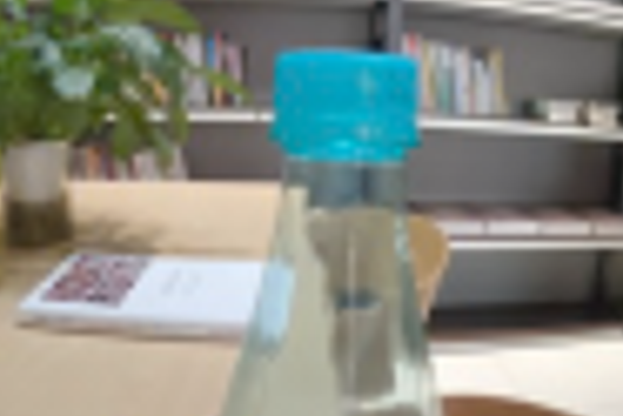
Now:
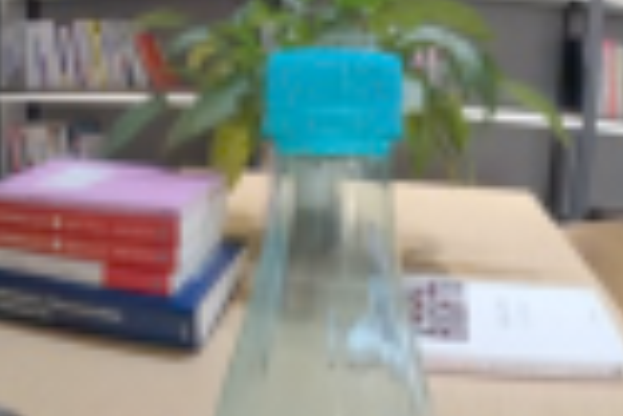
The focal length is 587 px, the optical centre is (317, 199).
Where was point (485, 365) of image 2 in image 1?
[130, 325]
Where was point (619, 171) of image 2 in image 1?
[431, 164]
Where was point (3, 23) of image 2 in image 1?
out of view
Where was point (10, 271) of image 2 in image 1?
out of view
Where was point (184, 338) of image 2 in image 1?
out of view
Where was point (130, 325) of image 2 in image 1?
out of view
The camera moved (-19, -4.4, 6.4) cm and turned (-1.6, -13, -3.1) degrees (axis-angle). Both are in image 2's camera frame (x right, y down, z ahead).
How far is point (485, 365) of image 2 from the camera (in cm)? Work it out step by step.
Same point in image 1: (130, 325)
Lens distortion: too large to triangulate
Estimated depth: about 44.7 cm
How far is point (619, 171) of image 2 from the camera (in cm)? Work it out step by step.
Same point in image 1: (431, 164)
Lens distortion: too large to triangulate
Estimated depth: about 203.5 cm
